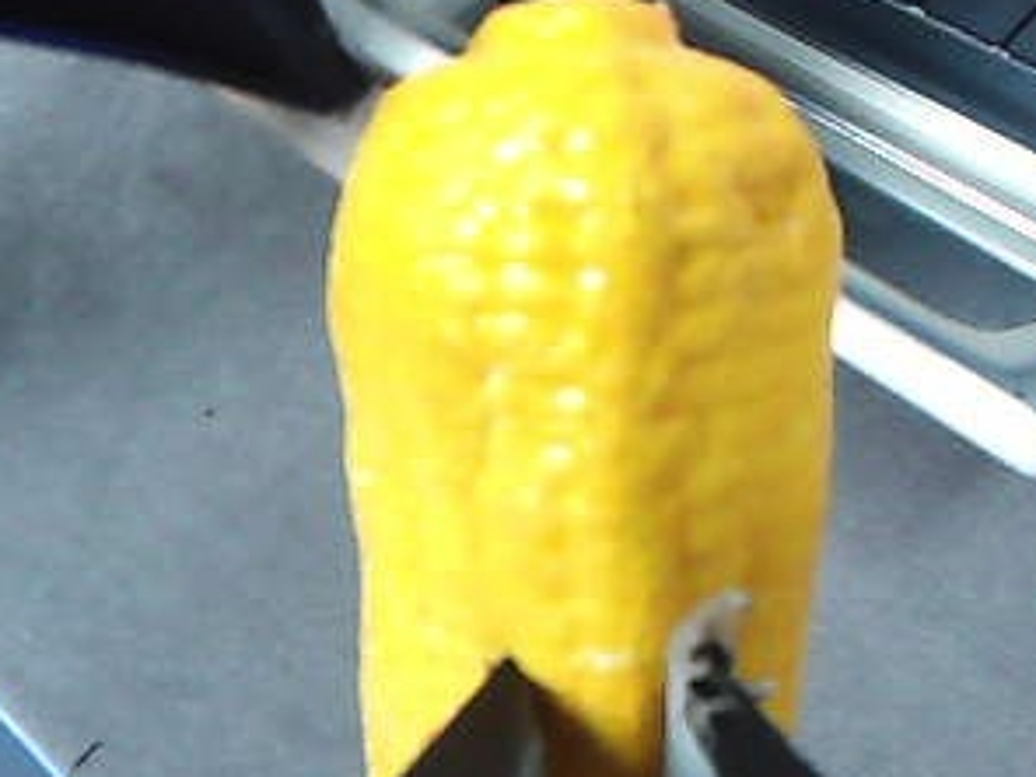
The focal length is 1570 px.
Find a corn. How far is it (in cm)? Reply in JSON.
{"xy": [589, 229], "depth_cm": 11.5}
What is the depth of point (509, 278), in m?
0.116
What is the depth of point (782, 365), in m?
0.125
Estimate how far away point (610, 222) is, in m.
0.115
